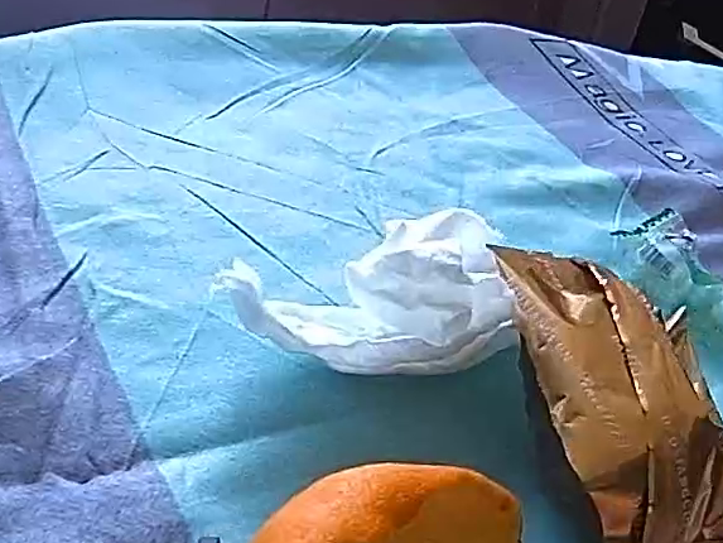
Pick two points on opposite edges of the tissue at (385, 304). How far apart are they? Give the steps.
Physical size ≈ 6.7 cm
Endpoints: (260, 336), (501, 276)
Apparent size = √((501 - 260)² + (336 - 276)²) = 248 px
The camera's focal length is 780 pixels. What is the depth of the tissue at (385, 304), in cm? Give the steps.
Distance from the camera = focal length × physical size / apparent size = 780 × 6.7 / 248 = 21.1 cm
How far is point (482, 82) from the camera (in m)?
0.396
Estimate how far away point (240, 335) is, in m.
0.221
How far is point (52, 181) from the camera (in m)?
0.261
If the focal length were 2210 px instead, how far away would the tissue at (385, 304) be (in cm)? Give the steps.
Distance from the camera = focal length × physical size / apparent size = 2210 × 6.7 / 248 = 59.7 cm
